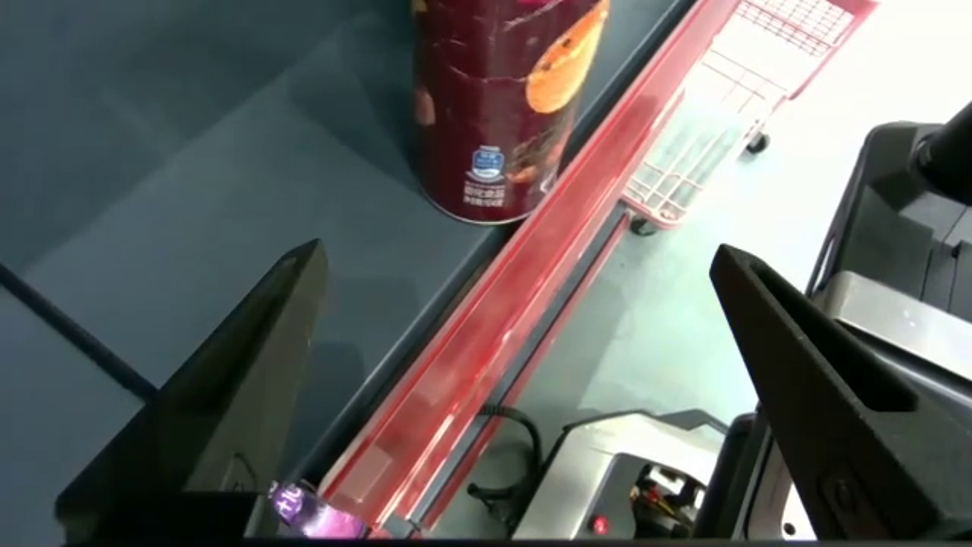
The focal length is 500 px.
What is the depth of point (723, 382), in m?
1.21
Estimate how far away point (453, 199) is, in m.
0.22
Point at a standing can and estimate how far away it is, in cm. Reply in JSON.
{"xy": [492, 105], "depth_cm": 16.5}
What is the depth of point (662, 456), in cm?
93.0
